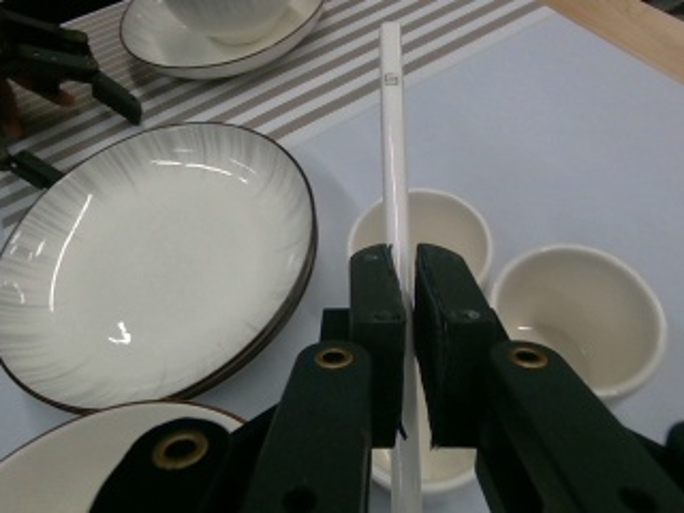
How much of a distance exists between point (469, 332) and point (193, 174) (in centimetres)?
27.1

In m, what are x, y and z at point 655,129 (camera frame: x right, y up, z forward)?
(0.205, 0.083, 0.292)

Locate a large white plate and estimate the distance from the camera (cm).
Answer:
[154,257], 28.9 cm

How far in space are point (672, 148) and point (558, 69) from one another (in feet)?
0.331

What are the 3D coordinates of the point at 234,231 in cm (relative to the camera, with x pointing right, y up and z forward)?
(-6.5, 1.5, 28.6)

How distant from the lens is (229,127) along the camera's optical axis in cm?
29.4

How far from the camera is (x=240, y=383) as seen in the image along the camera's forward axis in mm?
248

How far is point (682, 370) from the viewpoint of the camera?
21.3 centimetres

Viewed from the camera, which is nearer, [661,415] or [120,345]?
[661,415]

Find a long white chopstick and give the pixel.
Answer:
(394, 140)

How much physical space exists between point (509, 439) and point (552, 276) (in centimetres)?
14.7

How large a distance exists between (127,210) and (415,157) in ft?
0.630

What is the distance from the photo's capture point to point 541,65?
342 mm

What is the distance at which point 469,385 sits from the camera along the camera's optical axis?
0.075m

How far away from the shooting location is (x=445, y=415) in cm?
7.7

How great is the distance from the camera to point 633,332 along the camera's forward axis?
0.563 ft

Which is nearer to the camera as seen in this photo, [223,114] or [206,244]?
[206,244]

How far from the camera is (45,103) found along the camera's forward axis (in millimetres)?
412

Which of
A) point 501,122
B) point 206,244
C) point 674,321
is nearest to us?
point 674,321
